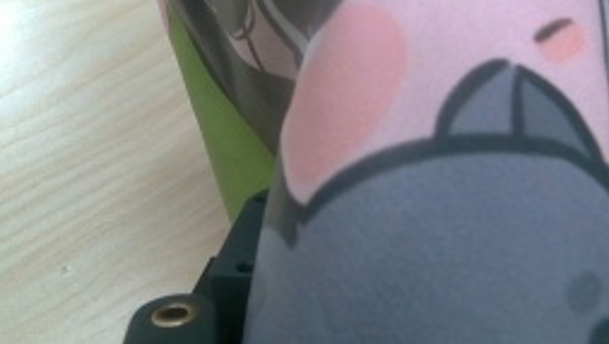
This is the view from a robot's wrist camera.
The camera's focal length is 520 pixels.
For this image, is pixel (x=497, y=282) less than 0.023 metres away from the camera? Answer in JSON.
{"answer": false}
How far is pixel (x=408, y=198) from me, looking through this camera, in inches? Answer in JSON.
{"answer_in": 2.0}
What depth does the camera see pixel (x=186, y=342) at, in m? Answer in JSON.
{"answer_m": 0.073}
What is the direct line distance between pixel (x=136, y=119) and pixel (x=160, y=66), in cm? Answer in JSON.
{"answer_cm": 3.1}
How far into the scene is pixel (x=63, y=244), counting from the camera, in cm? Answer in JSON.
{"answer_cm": 16.9}
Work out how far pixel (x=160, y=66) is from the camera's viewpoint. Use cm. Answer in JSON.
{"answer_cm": 22.5}
